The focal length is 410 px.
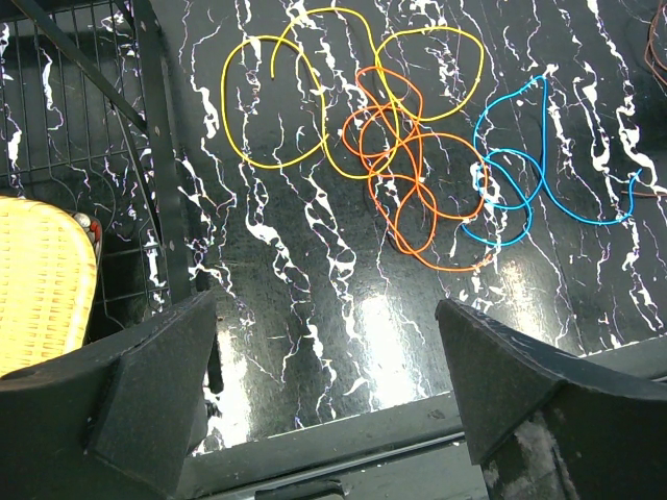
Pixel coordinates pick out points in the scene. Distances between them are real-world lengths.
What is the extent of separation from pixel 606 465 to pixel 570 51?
19.13 inches

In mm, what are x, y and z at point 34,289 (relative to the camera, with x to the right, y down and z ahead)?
(-229, 27, 306)

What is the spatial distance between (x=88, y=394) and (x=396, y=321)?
0.32 meters

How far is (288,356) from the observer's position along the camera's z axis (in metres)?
0.35

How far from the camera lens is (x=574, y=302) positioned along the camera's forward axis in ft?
1.25

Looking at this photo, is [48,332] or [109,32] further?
[109,32]

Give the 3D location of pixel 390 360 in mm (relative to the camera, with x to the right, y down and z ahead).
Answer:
(49, 95, 360)

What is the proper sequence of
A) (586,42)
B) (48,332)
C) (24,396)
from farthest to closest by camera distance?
(586,42) → (48,332) → (24,396)

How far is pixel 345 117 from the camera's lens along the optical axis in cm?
39.4

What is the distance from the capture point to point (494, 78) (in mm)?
414

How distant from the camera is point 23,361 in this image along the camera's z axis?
0.973 ft

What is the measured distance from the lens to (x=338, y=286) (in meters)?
0.37

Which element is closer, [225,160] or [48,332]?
[48,332]

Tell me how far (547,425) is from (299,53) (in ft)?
1.33

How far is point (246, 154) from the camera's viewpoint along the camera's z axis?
38.0 centimetres

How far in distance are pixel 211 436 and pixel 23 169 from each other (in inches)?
11.33

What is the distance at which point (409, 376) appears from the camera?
35.9 cm
